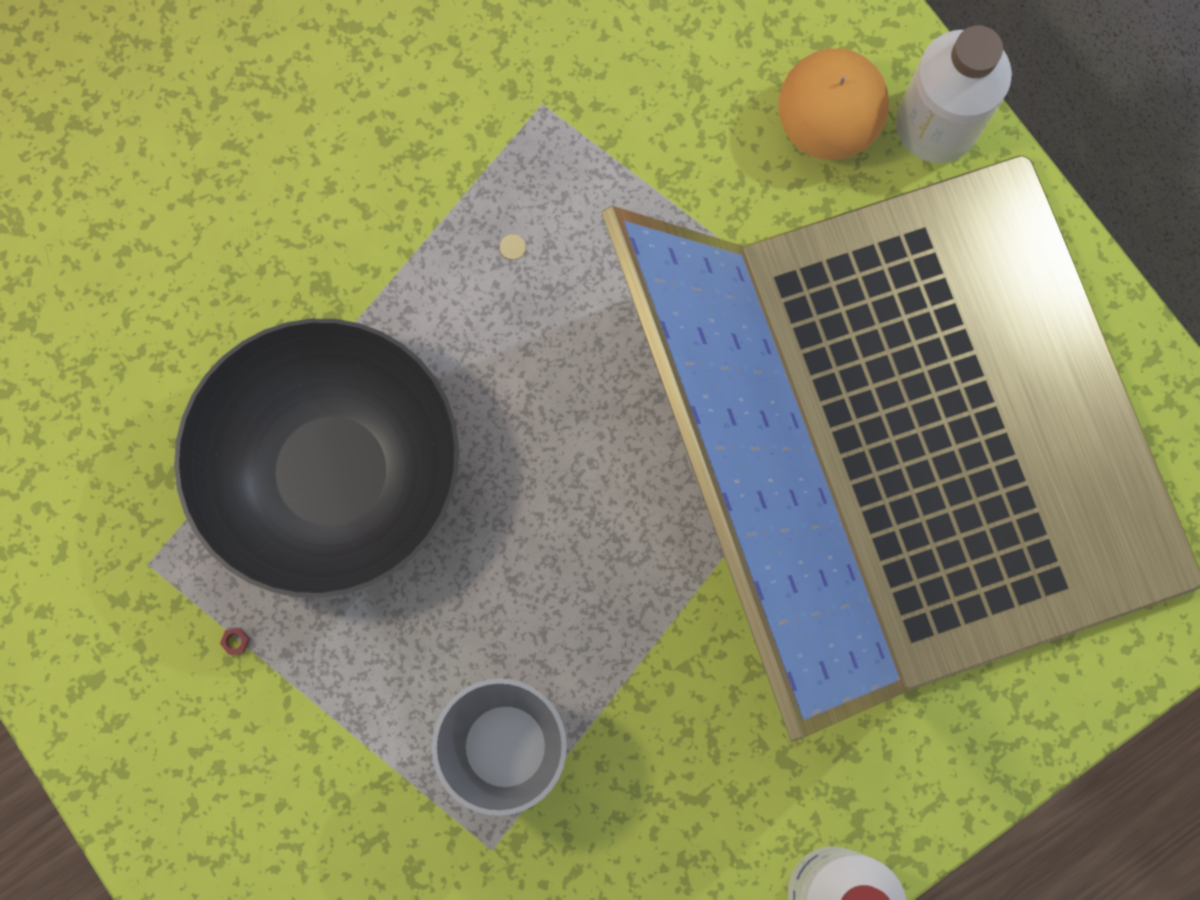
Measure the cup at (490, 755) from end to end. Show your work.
Actual size ≈ 8.1 cm
Edge pixels: (451, 795), (546, 699)
Apparent size = √((546 − 451)² + (795 − 699)²) = 135 px
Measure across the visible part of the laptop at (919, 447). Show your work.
Actual size ≈ 31.8 cm
Edge pixels: (836, 215), (996, 659)
Apparent size = √((996 − 836)² + (659 − 215)²) = 472 px
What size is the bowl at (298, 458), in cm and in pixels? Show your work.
Actual size ≈ 18.1 cm
Edge pixels: (174, 458), (458, 458)
Apparent size = 458 − 174 = 284 px
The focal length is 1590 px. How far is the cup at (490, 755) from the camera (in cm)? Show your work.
Depth = focal length × actual size / apparent size = 1590 × 8.1 / 135 = 95.4 cm
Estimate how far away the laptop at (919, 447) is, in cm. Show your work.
Depth = focal length × actual size / apparent size = 1590 × 31.8 / 472 = 107.1 cm
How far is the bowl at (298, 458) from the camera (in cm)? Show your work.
Depth = focal length × actual size / apparent size = 1590 × 18.1 / 284 = 101.3 cm
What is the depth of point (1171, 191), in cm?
130.4
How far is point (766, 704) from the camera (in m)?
1.045
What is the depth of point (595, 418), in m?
1.080
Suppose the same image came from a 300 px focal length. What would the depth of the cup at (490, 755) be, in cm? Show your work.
Depth = focal length × actual size / apparent size = 300 × 8.1 / 135 = 18.0 cm
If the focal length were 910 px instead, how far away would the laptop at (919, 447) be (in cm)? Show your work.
Depth = focal length × actual size / apparent size = 910 × 31.8 / 472 = 61.3 cm
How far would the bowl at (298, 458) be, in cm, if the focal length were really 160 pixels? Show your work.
Depth = focal length × actual size / apparent size = 160 × 18.1 / 284 = 10.2 cm
